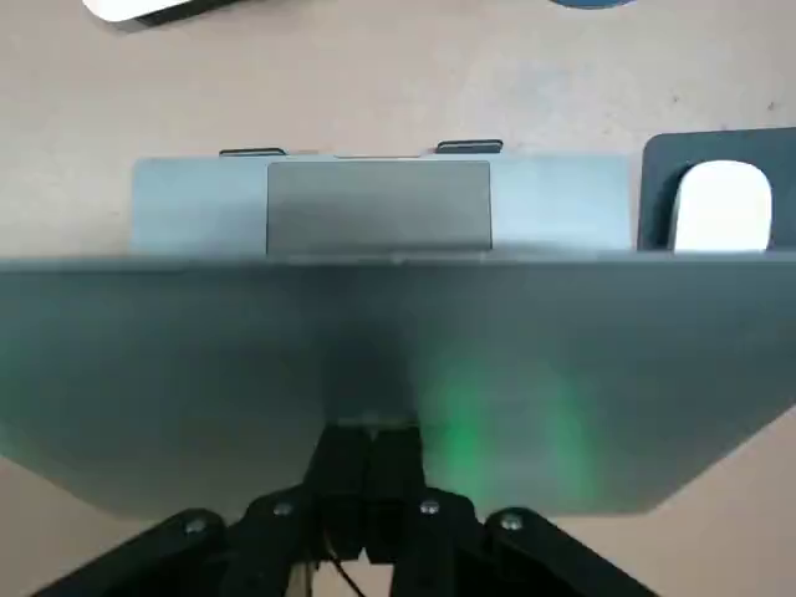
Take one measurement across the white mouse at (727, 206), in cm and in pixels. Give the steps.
Physical size ~ 5.9 cm
Edges: (674, 206), (771, 206)
Size in pixels = 771 - 674 = 97 px
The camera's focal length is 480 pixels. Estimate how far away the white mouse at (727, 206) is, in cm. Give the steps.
Depth = focal length * physical size / size in pixels = 480 * 5.9 / 97 = 29.2 cm
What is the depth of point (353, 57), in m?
0.301
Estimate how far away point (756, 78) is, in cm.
29.9
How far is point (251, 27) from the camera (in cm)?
29.9
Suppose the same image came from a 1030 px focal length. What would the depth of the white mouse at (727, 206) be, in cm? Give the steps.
Depth = focal length * physical size / size in pixels = 1030 * 5.9 / 97 = 62.6 cm
